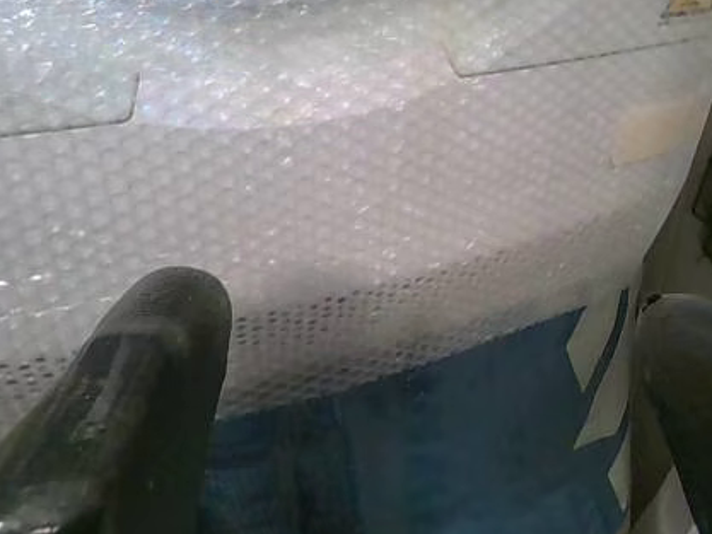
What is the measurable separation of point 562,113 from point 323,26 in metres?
0.148

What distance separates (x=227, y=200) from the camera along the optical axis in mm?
301

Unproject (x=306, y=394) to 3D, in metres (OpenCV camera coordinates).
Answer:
(-0.027, 0.071, 0.388)

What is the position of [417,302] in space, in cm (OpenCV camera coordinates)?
(3.4, 2.0, 38.5)

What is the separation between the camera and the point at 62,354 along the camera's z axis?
0.315m

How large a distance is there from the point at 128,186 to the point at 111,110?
1.28 inches

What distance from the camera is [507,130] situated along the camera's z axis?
0.348 metres

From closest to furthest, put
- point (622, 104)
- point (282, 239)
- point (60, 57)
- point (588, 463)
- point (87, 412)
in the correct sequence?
1. point (87, 412)
2. point (60, 57)
3. point (282, 239)
4. point (622, 104)
5. point (588, 463)

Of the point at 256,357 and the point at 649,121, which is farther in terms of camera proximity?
the point at 649,121

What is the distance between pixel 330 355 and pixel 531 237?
13.6 centimetres

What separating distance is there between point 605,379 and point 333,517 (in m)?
0.230

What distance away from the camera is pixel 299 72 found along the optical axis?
0.287m

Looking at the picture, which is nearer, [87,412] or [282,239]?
[87,412]

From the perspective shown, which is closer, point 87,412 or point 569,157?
point 87,412

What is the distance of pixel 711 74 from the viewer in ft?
1.341

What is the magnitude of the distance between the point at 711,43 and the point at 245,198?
0.290m

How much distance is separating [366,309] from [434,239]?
0.052 metres

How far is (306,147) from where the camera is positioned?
11.93 inches

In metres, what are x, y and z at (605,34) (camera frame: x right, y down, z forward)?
(0.129, -0.121, 0.349)

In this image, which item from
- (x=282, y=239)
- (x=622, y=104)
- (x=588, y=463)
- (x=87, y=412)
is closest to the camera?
(x=87, y=412)

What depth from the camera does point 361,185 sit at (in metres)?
0.324

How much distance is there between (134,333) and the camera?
0.245 ft

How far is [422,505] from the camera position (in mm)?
456
